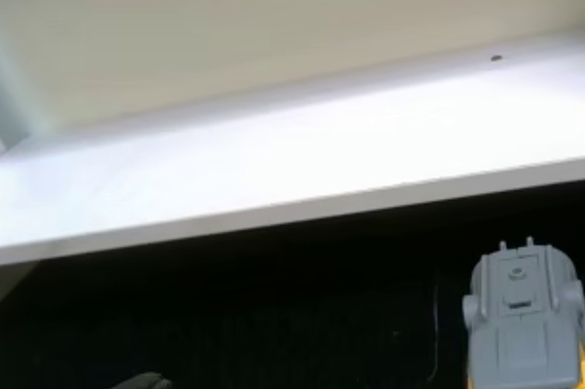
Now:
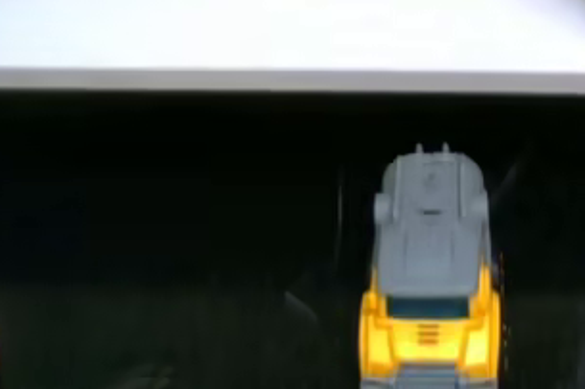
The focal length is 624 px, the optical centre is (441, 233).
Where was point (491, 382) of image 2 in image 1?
out of view
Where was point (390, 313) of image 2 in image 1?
out of view
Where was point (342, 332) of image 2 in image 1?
out of view
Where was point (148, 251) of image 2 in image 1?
[255, 386]
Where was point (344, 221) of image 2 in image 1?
[441, 334]
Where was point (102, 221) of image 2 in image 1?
[214, 361]
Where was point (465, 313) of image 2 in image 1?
out of view
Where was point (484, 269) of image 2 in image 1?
out of view
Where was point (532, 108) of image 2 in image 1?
out of view
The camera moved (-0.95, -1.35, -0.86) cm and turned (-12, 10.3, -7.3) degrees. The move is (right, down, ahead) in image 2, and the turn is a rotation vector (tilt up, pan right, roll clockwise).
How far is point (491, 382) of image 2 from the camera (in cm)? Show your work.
Match in image 1: out of view, so can't triangulate
Estimated depth ≈ 24.8 cm
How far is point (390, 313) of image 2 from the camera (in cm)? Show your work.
Match in image 1: out of view, so can't triangulate
Estimated depth ≈ 24.1 cm
